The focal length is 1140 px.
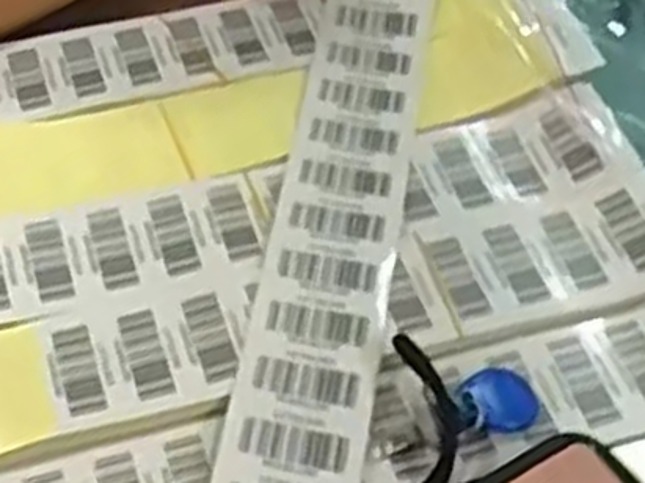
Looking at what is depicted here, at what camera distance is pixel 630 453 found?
1.392ft

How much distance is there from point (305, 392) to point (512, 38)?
0.205 meters

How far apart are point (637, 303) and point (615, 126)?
8.4cm

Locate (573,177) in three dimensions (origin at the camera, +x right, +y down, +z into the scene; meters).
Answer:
(0.106, -0.027, 0.493)

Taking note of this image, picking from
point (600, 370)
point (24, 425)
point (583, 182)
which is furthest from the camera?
point (583, 182)

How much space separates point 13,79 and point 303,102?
132 mm

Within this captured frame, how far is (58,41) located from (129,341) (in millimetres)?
169

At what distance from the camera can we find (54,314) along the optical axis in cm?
43.2

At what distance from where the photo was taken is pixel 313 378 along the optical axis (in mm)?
421

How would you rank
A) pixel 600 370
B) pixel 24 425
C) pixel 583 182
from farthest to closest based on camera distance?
pixel 583 182, pixel 600 370, pixel 24 425

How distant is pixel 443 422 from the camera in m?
0.420

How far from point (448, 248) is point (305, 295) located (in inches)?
2.51

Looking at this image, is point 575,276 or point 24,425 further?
point 575,276

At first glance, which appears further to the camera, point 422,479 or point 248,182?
point 248,182

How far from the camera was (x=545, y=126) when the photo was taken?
508 millimetres

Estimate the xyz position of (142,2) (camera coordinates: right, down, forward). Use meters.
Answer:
(-0.089, -0.118, 0.556)

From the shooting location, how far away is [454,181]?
19.35 inches

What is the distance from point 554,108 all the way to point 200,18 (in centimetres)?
16.9

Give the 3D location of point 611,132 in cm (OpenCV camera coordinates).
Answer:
(12.3, -4.7, 49.7)

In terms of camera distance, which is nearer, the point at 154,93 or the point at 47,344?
the point at 47,344

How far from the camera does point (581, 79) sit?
0.514 m

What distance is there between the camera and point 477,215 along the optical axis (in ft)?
1.569

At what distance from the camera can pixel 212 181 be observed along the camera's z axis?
476 millimetres
